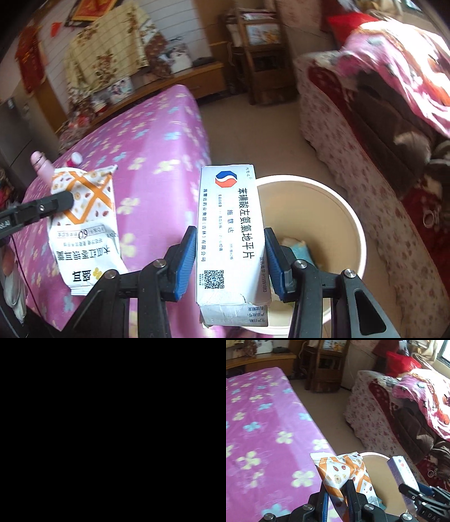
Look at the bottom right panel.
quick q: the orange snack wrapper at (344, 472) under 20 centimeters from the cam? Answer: Yep.
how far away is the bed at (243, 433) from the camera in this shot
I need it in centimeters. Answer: Maybe 23.7 centimeters.
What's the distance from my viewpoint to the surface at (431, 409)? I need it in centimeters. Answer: The depth is 52.8 centimeters.
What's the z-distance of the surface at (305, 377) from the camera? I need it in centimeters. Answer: It's 154.3 centimeters away.
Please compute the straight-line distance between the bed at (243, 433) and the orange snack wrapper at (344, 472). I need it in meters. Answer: About 0.260 meters apart.
